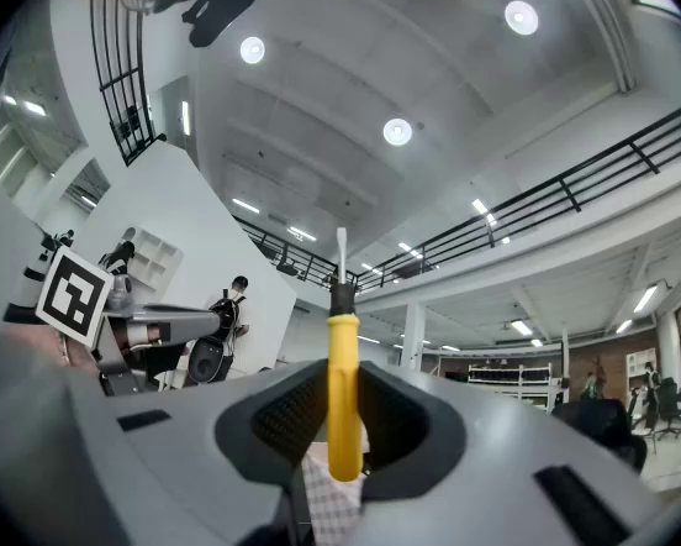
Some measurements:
From the camera, how far is point (468, 262)? I need it in m. Return JSON.
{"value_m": 2.31}

Tell me the depth offset from point (486, 293) to point (247, 260). I need it in m. Return JSON.
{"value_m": 0.75}

Given point (418, 352) and point (343, 189), return the one closer to the camera. Return JSON.
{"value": "point (418, 352)"}

